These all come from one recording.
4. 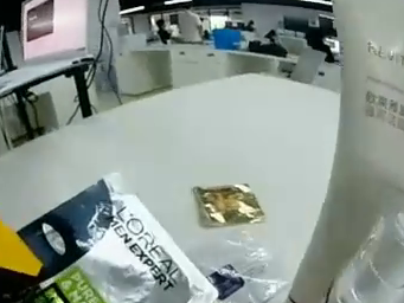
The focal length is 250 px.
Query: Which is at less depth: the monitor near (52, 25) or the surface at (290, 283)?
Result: The surface at (290, 283).
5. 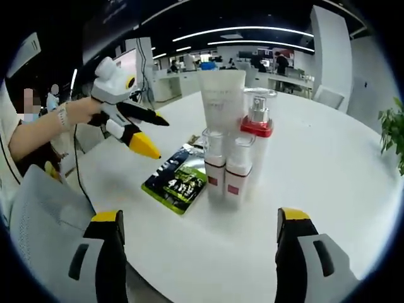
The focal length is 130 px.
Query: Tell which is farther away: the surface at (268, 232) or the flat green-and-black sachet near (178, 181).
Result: The flat green-and-black sachet near (178, 181).
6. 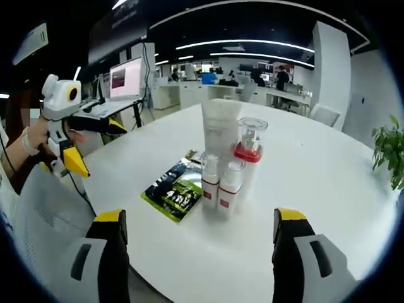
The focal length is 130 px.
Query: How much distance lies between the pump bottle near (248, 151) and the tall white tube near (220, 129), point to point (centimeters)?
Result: 5.0 cm.
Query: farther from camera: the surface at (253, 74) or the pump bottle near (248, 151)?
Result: The surface at (253, 74).
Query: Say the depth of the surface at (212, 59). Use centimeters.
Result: 428.8 cm.
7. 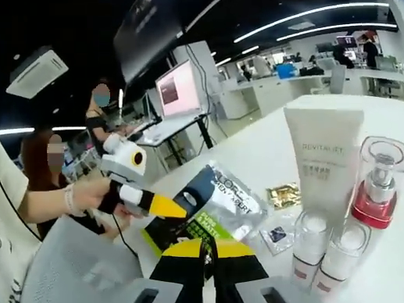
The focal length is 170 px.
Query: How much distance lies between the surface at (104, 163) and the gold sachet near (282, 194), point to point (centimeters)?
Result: 32.7 cm.
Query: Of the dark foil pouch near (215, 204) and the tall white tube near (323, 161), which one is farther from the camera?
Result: The dark foil pouch.
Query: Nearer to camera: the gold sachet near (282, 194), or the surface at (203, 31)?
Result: The gold sachet near (282, 194).
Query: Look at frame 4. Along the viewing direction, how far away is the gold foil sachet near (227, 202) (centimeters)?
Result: 24.8 cm.
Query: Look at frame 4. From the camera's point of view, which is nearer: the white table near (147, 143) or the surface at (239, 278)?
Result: The surface at (239, 278).
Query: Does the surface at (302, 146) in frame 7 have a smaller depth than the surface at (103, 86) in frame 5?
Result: Yes.
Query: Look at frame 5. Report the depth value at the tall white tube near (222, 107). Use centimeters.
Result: 15.6 cm.
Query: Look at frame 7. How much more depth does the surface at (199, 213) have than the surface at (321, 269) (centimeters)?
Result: 12.9 cm.
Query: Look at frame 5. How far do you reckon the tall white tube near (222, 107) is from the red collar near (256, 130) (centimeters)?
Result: 5.1 cm.
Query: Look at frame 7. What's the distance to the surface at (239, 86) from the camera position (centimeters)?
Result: 321.9 cm.
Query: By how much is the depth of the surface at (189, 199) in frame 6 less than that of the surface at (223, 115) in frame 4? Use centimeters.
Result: 24.7 cm.
